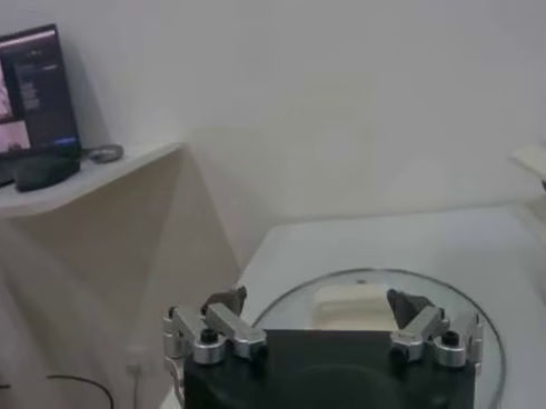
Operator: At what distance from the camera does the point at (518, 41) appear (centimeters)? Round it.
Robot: About 54 cm.
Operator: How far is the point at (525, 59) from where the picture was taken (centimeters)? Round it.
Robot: About 55 cm.
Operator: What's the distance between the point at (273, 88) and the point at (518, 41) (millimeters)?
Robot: About 414 mm.
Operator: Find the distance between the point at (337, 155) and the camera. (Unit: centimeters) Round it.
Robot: About 69 cm.
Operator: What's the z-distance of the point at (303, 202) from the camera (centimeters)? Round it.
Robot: About 75 cm.
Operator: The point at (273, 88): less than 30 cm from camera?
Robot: No.
